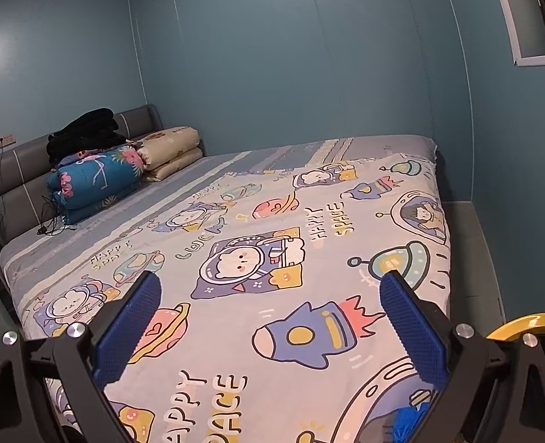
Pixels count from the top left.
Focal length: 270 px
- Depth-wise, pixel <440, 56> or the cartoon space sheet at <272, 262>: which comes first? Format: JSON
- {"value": "cartoon space sheet at <272, 262>"}
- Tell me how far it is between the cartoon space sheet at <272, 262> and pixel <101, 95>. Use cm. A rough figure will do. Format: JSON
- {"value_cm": 229}
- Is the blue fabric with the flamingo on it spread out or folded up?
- It is folded up into a thick bundle.
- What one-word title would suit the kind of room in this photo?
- Bedroom
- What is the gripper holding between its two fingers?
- It isn't gripping anything, as its two fingers are spread apart.
